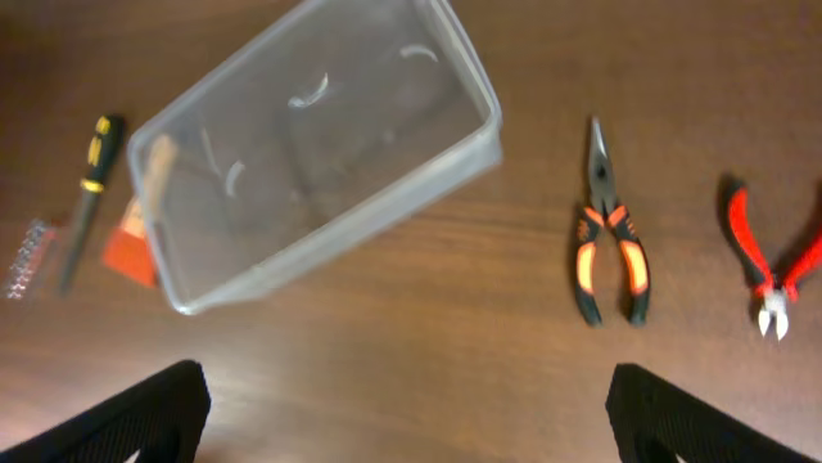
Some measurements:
Please say if the container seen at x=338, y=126 is on the left or right of the tool. Left
The container — how far ahead of the fingertips along the approach axis? 37.3 centimetres
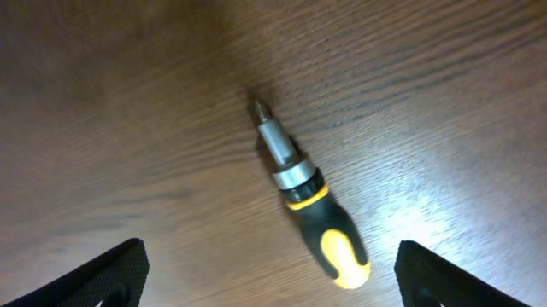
Please say if the screwdriver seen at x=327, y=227 is on the left or right of the tool. Right
The screwdriver — how far ahead of the fingertips along the approach axis? 4.7 centimetres
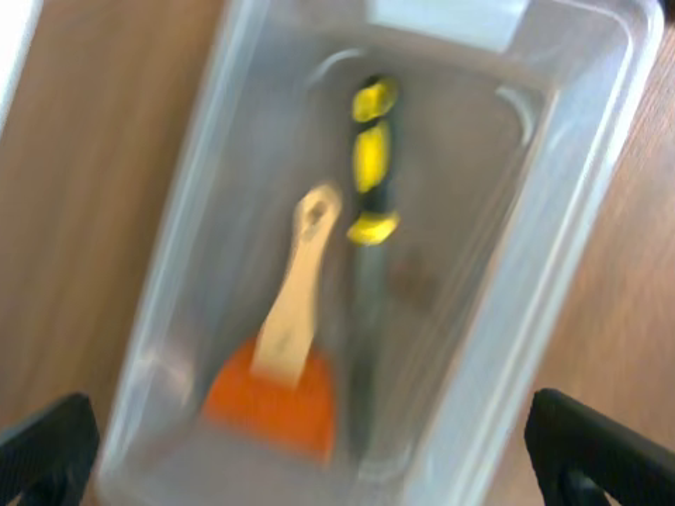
Please say if the container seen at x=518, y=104 is on the left or right of the tool. Right
The container — how far ahead of the fingertips along the approach axis? 23.8 centimetres
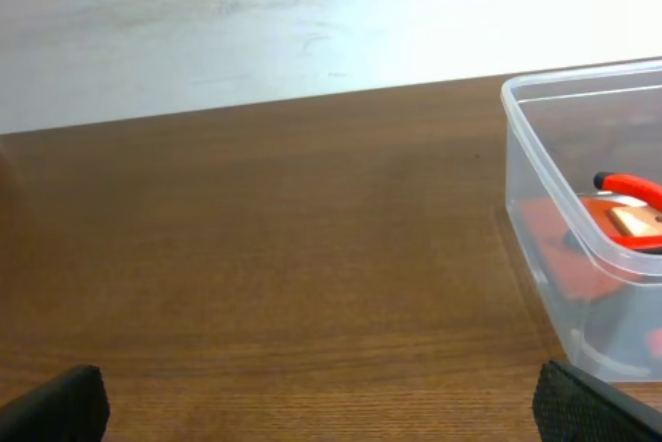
Please say if the container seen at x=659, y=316 is on the left or right of the tool. Right
The container — how far ahead of the fingertips along the approach axis? 8.8 centimetres
